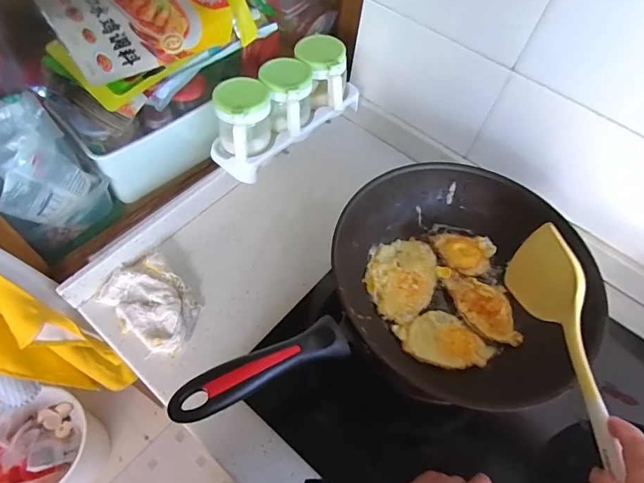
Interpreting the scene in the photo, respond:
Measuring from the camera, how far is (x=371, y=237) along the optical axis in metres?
0.557

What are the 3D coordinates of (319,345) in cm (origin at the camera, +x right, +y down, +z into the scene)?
(-0.3, 10.1, 39.5)

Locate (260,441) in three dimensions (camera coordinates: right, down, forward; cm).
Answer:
(-7.6, 24.8, 49.8)

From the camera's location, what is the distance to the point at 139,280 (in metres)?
0.583

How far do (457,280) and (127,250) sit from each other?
18.20 inches

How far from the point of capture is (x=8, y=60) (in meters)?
0.483

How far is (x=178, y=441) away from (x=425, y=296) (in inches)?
37.07

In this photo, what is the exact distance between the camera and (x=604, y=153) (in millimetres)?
593

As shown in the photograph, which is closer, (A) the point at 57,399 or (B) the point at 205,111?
(B) the point at 205,111

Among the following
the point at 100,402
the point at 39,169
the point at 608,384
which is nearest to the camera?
the point at 39,169

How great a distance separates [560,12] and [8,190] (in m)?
0.677

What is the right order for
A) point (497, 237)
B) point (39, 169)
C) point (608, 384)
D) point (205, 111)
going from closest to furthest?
point (39, 169), point (497, 237), point (205, 111), point (608, 384)

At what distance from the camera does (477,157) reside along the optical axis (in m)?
0.701

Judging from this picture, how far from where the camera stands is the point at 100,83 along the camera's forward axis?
1.634 ft

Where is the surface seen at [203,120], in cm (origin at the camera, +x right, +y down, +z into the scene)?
(-18.9, -19.2, 65.5)

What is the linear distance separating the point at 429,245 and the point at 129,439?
1099mm

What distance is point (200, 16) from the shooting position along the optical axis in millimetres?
550

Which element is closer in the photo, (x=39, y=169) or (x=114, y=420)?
(x=39, y=169)

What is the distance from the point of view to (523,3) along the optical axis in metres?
0.529

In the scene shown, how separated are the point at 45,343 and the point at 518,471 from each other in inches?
35.45

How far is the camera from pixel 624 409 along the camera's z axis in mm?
806

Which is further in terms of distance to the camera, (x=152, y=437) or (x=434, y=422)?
(x=152, y=437)

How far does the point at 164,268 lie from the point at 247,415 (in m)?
0.241
